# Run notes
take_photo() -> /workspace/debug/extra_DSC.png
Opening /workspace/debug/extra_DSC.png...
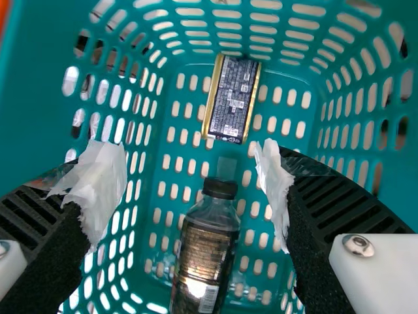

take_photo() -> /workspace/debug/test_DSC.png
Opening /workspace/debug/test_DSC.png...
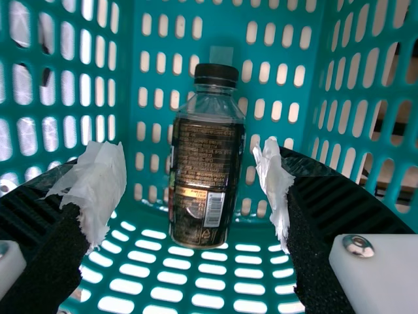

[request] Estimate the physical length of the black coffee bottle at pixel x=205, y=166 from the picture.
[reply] 16.0 cm
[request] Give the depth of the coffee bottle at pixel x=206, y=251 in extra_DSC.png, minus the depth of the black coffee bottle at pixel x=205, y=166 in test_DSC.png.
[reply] 5.1 cm
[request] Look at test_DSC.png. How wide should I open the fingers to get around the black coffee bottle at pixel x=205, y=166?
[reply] 5.9 cm
